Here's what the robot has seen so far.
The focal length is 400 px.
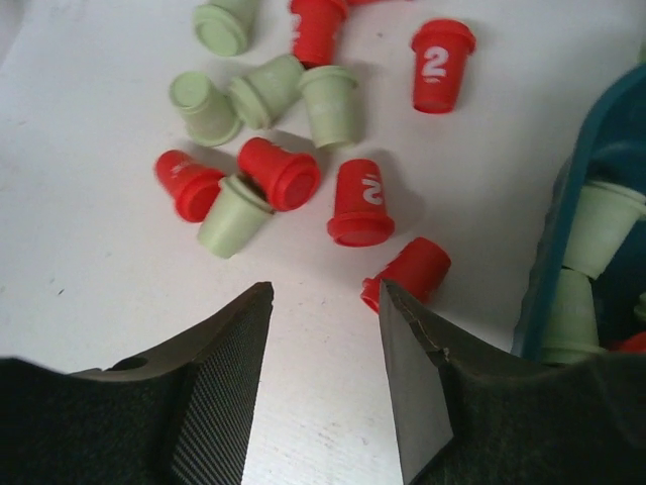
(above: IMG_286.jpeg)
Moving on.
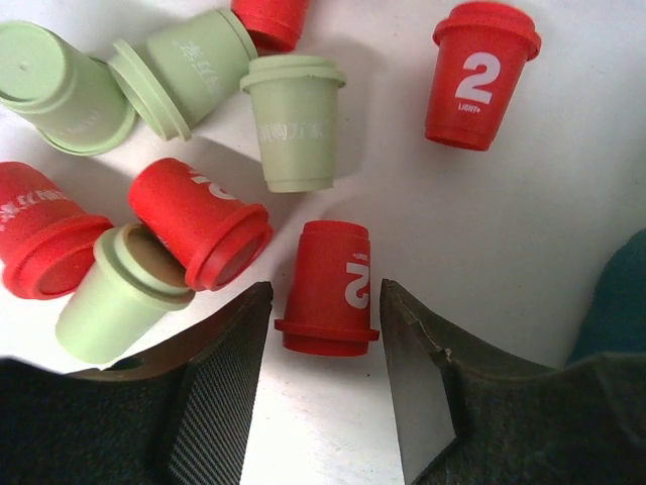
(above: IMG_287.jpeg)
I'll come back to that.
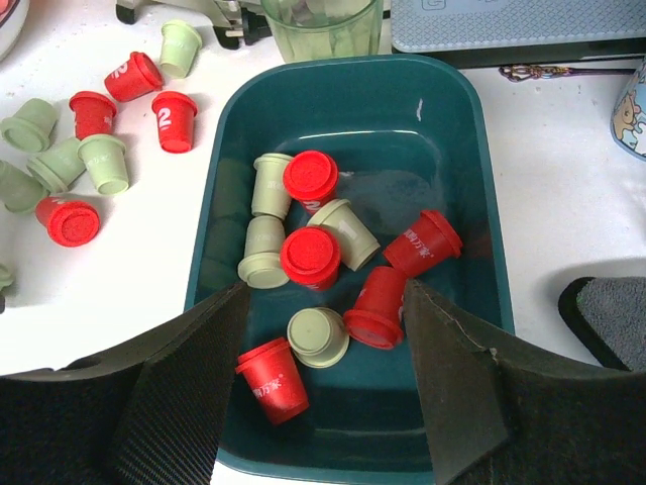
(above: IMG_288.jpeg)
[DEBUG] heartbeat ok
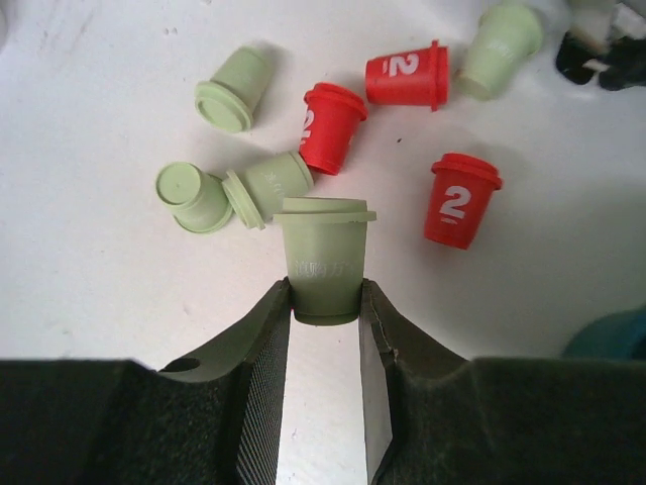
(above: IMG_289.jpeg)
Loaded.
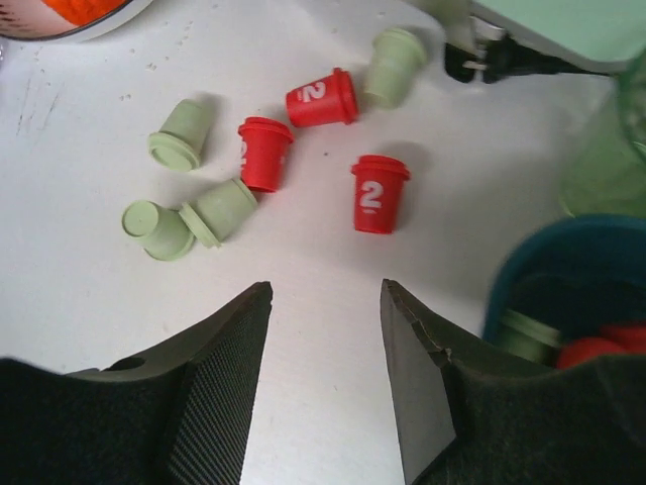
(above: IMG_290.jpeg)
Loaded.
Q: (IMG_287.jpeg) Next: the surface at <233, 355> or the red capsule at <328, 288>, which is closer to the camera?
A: The surface at <233, 355>, I think.
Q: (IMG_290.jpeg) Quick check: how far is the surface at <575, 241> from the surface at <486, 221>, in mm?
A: My estimate is 63 mm.
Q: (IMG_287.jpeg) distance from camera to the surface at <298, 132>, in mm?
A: Depth: 128 mm.
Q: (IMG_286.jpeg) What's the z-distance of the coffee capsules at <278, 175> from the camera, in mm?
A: That's 212 mm.
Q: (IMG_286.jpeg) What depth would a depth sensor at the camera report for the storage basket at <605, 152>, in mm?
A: I'd estimate 209 mm.
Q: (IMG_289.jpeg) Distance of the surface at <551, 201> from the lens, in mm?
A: Somewhere near 215 mm.
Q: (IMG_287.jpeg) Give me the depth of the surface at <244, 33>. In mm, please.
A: Somewhere near 132 mm.
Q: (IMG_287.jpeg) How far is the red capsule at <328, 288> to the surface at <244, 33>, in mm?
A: Approximately 89 mm.
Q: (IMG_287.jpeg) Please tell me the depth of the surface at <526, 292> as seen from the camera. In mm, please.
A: That's 159 mm.
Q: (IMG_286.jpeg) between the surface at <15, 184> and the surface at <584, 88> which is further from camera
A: The surface at <15, 184> is further.
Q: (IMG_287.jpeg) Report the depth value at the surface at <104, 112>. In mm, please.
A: Maybe 133 mm.
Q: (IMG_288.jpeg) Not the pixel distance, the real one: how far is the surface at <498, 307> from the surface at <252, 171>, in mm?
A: approx 191 mm
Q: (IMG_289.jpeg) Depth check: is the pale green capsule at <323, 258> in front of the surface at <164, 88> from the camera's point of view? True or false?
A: True.
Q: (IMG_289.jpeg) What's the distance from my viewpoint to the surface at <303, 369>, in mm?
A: Looks like 214 mm.
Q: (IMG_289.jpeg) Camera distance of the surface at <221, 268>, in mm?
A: The camera is 229 mm from the surface at <221, 268>.
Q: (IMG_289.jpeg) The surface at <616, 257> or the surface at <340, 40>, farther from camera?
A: The surface at <340, 40> is farther.
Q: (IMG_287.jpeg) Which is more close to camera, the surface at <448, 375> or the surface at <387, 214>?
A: The surface at <448, 375> is closer.
